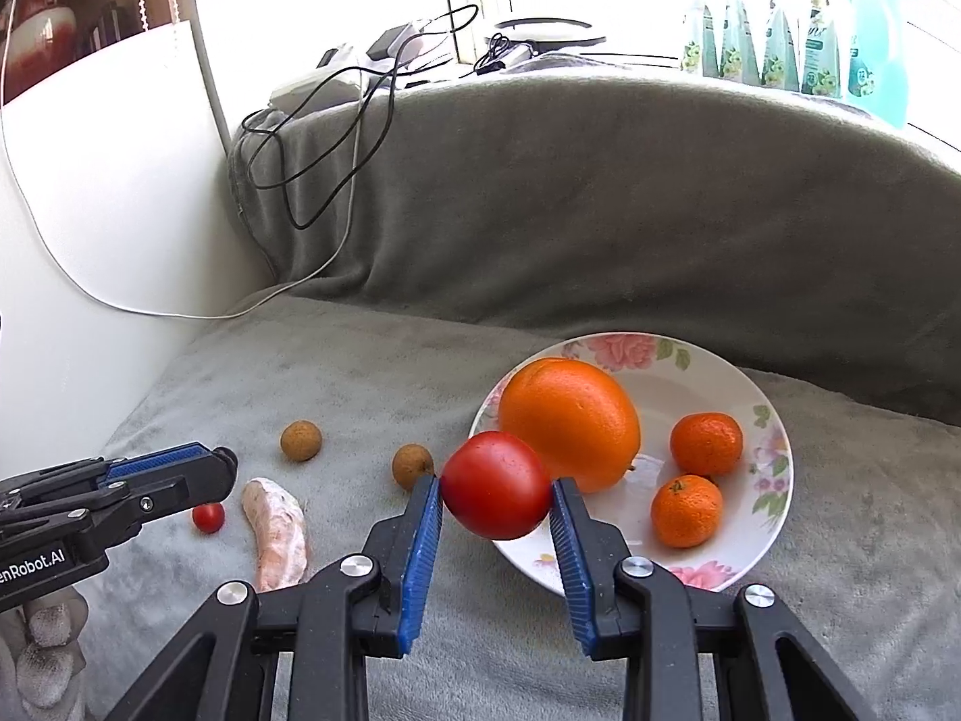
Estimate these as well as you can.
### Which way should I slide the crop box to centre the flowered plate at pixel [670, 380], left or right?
Right.

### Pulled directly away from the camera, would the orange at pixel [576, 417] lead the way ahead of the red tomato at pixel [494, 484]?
Yes.

